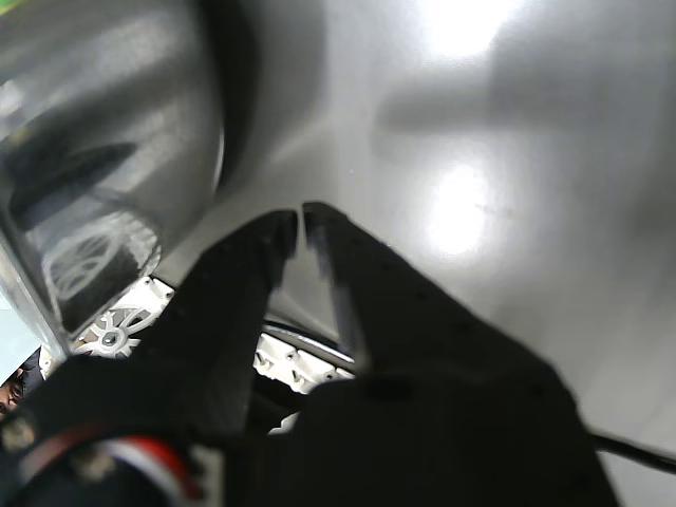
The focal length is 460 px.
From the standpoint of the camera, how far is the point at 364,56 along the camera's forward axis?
0.123m

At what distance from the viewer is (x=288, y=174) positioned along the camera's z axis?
0.174m

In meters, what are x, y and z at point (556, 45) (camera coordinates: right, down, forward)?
(0.056, -0.052, 0.090)

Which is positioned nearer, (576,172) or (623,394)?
(576,172)

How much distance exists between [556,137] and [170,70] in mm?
113

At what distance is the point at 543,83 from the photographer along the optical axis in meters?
0.099

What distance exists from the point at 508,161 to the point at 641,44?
56 millimetres

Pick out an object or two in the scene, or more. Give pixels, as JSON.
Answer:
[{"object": "pan wall", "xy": [106, 127]}]

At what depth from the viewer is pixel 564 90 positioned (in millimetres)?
96

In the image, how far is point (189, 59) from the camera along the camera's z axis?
0.128m

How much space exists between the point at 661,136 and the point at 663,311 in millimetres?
60

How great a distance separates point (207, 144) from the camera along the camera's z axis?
5.99 inches

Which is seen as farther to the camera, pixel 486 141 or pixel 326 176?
pixel 326 176

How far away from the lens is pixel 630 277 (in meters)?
0.114

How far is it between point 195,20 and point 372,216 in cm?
9.4

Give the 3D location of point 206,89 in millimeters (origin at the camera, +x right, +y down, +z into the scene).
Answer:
(-40, -56, 140)

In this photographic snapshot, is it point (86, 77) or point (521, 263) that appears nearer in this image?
point (86, 77)

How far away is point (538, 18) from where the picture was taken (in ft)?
0.288
